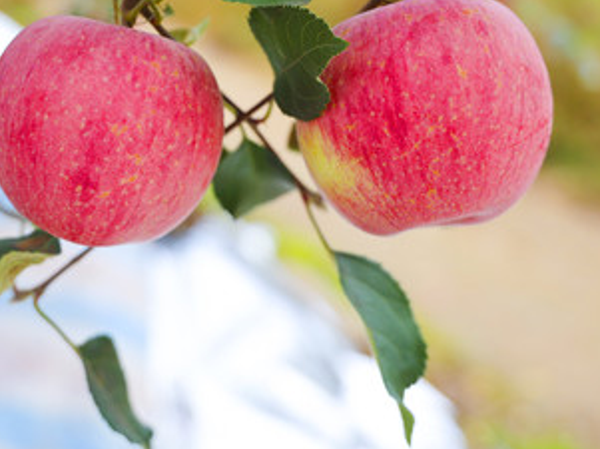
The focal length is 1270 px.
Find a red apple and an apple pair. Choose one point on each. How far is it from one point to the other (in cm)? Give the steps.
Red apple: at (431, 114), depth ≈ 44.2 cm
Apple pair: at (365, 148), depth ≈ 44.7 cm
Gap in the image plane ≈ 2.5 cm
Depth gap = 44.7 - 44.2 = 0.5 cm
Distance = sqrt(gap in the image plane^2 + depth gap^2) = sqrt(2.5^2 + 0.5^2) = 2.5 cm
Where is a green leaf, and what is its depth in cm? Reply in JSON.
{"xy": [385, 326], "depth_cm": 44.0}
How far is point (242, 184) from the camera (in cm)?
47.8
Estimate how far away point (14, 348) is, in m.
1.21
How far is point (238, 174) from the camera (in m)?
0.48
